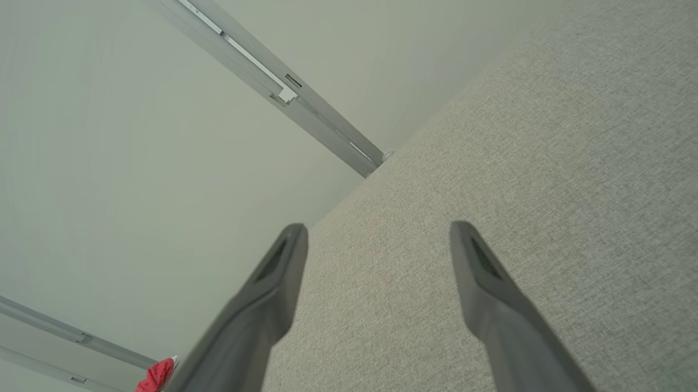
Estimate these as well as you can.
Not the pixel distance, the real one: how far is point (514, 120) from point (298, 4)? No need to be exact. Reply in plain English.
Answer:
Point (514, 120) and point (298, 4) are 493 mm apart.
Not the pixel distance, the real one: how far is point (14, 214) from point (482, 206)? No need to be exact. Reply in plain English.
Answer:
Point (14, 214) and point (482, 206) are 1083 mm apart.
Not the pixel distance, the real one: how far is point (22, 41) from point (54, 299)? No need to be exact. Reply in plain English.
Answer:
Point (22, 41) and point (54, 299) are 727 mm apart.
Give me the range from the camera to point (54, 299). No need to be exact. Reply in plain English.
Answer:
Looking through the camera, point (54, 299) is about 1029 mm away.
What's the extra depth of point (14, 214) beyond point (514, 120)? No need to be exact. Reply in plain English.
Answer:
The camera's distance to point (14, 214) is greater than its distance to point (514, 120) by 570 mm.
